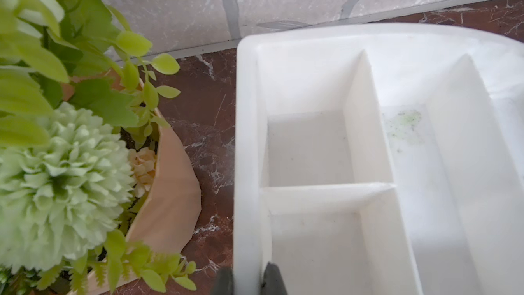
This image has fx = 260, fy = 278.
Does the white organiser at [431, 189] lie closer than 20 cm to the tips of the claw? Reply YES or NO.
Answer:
YES.
